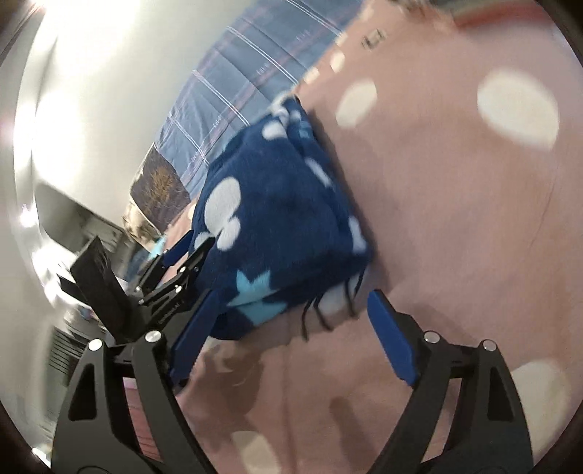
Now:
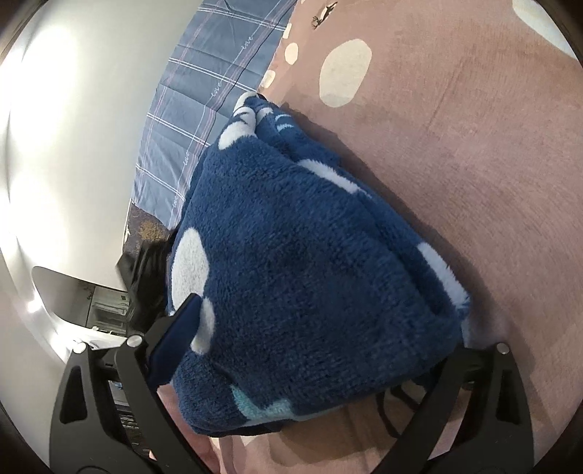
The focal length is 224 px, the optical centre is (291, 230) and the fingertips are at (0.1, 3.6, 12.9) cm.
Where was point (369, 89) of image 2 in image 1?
[363, 124]
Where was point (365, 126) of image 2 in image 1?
[352, 146]
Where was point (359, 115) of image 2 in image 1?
[351, 138]
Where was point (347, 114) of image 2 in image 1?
[345, 135]
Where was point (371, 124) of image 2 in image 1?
[355, 146]
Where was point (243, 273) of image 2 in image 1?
[263, 208]
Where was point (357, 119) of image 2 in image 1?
[350, 140]
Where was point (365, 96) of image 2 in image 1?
[359, 127]
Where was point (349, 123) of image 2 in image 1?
[344, 142]
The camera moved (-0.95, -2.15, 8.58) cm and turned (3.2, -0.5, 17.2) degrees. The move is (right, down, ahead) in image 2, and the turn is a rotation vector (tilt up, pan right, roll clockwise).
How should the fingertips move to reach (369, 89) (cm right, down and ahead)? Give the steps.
In image 1: (363, 124)
Lens distortion: too large to triangulate
Depth by eye ≈ 11.9 cm
Right of the camera ≈ 5.2 cm
Down from the camera ≈ -9.3 cm
Offset = (right, down, depth) − fingertips = (5.2, -9.3, 11.9) − (0.1, 3.6, 12.9) = (5.1, -12.9, -1.0) cm
Between the fingers? no
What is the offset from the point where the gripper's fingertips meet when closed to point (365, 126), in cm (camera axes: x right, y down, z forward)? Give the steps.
In image 1: (352, 146)
Lens distortion: too large to triangulate
Depth by eye ≈ 12.2 cm
Right of the camera ≈ 4.6 cm
Down from the camera ≈ -6.4 cm
Offset = (right, down, depth) − fingertips = (4.6, -6.4, 12.2) − (0.1, 3.6, 12.9) = (4.5, -10.0, -0.7) cm
Between the fingers? no
